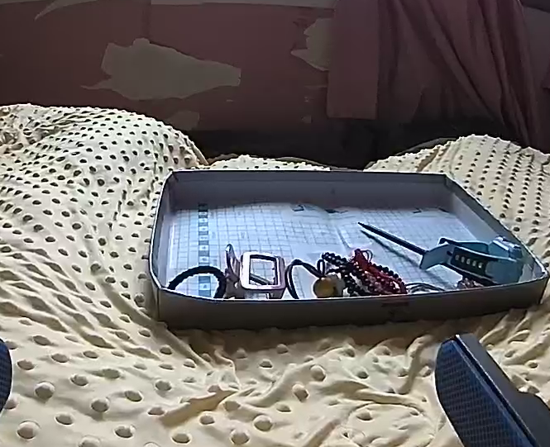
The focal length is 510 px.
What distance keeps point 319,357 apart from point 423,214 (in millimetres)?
315

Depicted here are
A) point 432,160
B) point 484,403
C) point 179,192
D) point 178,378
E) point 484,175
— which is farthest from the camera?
point 432,160

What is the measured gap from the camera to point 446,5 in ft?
4.109

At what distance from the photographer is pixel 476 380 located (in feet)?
0.316

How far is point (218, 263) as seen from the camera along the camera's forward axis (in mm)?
463

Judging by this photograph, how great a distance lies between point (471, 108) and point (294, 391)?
127.0cm

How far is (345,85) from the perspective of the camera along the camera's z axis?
1322mm

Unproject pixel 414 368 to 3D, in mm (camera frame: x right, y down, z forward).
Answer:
(98, 101, 337)

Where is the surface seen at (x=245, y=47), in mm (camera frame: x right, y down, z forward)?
(-76, -478, 1328)

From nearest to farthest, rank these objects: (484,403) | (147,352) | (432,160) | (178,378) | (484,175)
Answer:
(484,403)
(178,378)
(147,352)
(484,175)
(432,160)

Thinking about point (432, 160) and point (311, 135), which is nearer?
point (432, 160)

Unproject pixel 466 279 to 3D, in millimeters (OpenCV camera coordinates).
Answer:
(178, 53, 449)

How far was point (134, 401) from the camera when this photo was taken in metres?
0.259

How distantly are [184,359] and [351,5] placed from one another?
46.99 inches

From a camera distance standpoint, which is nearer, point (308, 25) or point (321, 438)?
point (321, 438)

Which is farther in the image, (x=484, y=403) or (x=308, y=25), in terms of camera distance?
(x=308, y=25)

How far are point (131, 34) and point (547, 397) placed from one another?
130.6 centimetres

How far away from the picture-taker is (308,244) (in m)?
0.508

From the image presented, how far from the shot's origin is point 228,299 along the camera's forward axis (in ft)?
1.206

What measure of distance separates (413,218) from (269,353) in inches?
11.68

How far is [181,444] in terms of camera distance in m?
0.234

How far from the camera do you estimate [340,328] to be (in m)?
0.386

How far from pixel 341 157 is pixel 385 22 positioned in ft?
1.342
